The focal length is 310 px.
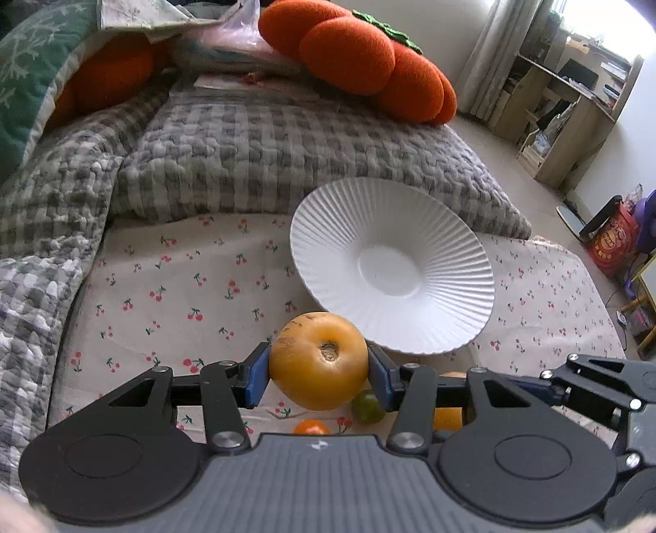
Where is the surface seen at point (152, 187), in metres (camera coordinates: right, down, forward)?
(-0.171, -0.096, 0.272)

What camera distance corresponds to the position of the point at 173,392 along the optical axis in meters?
0.089

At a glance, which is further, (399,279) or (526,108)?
(526,108)

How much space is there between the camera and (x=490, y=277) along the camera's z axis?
11.11 inches

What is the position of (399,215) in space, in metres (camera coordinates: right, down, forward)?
(0.093, -0.074, 0.336)

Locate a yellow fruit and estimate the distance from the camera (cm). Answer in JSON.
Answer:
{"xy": [319, 361], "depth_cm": 12.8}

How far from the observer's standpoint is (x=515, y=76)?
4.995 feet

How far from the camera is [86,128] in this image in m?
0.267

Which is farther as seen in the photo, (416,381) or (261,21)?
(261,21)

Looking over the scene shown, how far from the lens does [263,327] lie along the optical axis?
256 millimetres

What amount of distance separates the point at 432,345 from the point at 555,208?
5.919ft

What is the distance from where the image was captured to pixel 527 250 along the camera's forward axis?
40.0cm

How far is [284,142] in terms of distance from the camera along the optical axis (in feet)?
1.033

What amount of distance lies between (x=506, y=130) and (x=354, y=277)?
2381mm

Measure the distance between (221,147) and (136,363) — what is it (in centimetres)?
22.9

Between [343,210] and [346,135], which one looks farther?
[346,135]

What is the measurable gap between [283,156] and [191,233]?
127 mm

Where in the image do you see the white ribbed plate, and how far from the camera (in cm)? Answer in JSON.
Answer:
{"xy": [336, 230], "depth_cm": 30.4}

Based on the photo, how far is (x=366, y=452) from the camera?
0.184 feet
